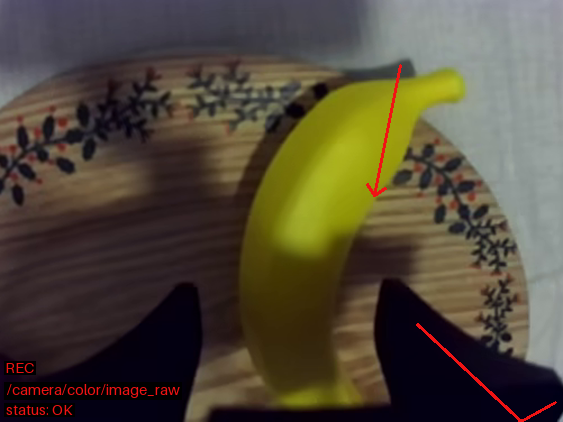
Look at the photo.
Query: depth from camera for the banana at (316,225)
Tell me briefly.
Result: That's 13.1 centimetres.
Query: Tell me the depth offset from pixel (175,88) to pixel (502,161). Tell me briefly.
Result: Pixel (502,161) is farther by 4.1 centimetres.
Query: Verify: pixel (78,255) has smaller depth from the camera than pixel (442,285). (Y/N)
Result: Y
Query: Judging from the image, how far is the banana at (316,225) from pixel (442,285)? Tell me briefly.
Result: Close to 8.8 centimetres.
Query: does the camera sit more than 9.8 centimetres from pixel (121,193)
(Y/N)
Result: Y
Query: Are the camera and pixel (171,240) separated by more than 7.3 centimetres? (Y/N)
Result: Y
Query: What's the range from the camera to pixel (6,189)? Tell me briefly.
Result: Close to 14.0 centimetres.
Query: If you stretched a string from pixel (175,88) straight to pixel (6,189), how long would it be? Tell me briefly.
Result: Looks like 7.6 centimetres.
